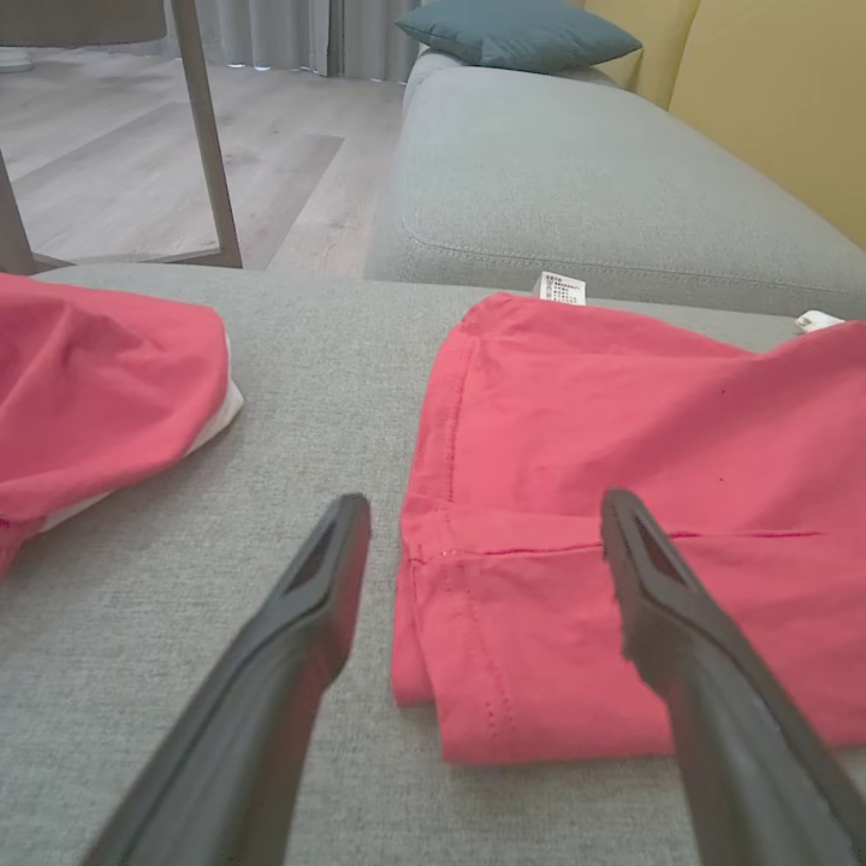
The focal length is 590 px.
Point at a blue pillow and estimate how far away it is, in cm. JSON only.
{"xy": [511, 34], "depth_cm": 138.2}
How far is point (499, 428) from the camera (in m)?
0.24
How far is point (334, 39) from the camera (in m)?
3.07
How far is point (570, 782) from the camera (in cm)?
14.9
